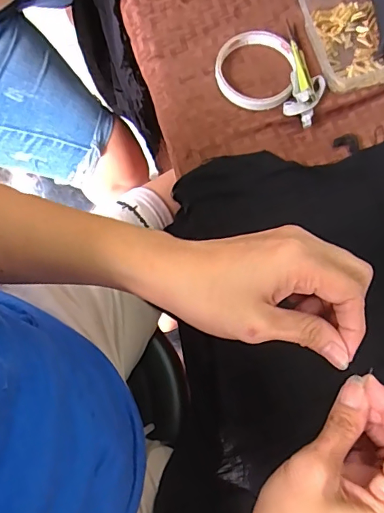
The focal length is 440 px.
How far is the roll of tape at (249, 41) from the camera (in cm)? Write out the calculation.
Edges: (254, 30), (254, 111)
Actual size ≈ 8.3 cm
Size in the image = 111 - 30 = 81 px
Depth = focal length * actual size / size in the image = 440 * 8.3 / 81 = 45.1 cm
